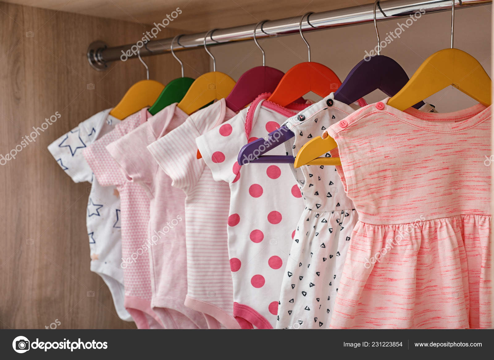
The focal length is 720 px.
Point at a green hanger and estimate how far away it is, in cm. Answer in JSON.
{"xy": [172, 87], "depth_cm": 127.5}
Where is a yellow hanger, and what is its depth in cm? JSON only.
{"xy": [206, 87], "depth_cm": 123.5}
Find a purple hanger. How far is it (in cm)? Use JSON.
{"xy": [373, 79], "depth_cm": 102.8}
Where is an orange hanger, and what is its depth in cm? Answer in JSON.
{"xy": [305, 78], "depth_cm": 111.4}
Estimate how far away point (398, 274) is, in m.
0.991
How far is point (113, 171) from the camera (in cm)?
129.6
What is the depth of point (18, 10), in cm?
133.0
